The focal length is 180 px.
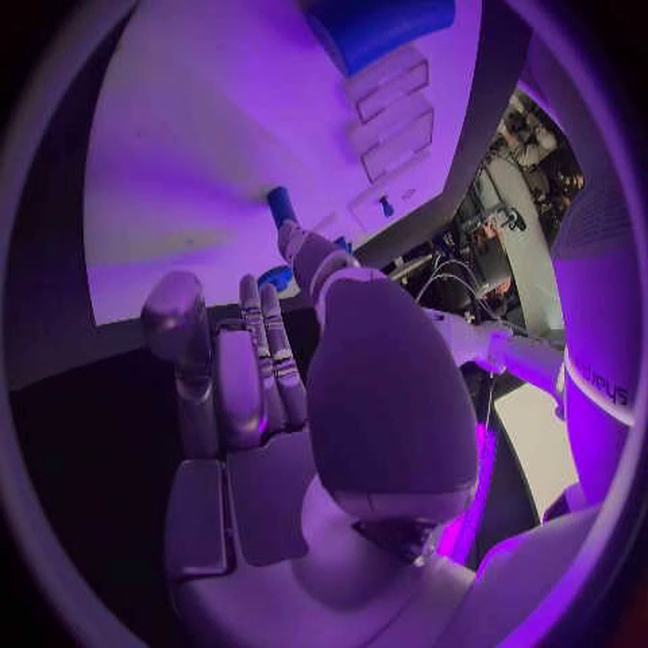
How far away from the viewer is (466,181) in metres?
0.27

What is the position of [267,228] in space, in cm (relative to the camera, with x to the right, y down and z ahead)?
(-5.2, -7.6, 17.1)

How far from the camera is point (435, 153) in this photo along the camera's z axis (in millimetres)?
158

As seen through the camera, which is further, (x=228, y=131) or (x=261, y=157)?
(x=261, y=157)

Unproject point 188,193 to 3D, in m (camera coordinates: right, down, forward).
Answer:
(-0.086, -0.068, 0.090)

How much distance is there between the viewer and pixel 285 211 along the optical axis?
0.12 meters

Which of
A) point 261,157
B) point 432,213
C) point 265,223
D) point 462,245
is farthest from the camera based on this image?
point 462,245

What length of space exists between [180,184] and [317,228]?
16.2 cm

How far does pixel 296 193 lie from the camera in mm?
148

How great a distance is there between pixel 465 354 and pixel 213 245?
519 mm

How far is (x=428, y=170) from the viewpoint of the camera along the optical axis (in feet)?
0.62

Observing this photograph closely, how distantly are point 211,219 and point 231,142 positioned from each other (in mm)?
56

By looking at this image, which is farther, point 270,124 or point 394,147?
point 394,147

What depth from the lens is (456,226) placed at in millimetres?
511

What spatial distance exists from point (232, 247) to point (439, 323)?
40.1cm

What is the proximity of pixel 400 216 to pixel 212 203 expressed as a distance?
304mm

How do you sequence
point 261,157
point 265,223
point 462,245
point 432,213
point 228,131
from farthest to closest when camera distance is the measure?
point 462,245
point 432,213
point 265,223
point 261,157
point 228,131

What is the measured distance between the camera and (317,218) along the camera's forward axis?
0.20 metres

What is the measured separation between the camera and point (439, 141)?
0.457ft

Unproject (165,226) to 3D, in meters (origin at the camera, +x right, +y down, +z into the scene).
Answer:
(-0.110, -0.055, 0.095)

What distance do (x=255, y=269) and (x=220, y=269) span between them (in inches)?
2.13

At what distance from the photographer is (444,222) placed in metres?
0.49
